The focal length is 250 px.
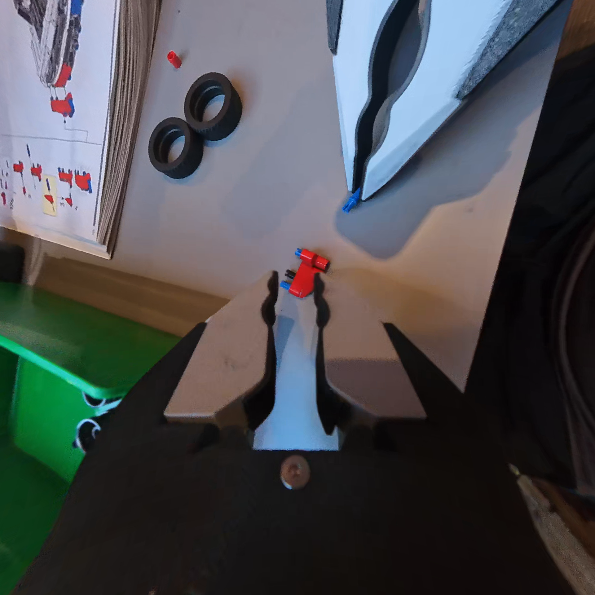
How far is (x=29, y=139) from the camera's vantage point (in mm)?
247

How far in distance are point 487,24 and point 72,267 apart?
33.8 cm

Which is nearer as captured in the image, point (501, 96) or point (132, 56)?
point (501, 96)

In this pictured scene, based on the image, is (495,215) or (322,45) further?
(322,45)

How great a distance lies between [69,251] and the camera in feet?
0.824

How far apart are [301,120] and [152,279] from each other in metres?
0.174

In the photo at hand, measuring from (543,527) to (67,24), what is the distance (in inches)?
40.34

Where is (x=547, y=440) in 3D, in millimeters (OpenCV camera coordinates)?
(214, 122, 213)

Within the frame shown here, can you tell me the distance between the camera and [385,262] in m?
0.156

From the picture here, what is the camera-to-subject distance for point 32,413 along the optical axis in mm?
266

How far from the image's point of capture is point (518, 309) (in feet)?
0.724

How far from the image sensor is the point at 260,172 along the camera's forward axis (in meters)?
0.184

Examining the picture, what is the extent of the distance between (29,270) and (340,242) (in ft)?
1.111

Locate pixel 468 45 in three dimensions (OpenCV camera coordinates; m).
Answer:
(0.059, -0.087, 0.086)

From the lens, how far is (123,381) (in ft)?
0.331

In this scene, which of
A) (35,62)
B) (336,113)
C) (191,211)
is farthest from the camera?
(35,62)

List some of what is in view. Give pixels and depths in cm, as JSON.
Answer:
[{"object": "grey table", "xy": [273, 193], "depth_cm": 18.1}]

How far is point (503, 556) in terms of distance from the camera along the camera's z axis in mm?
40
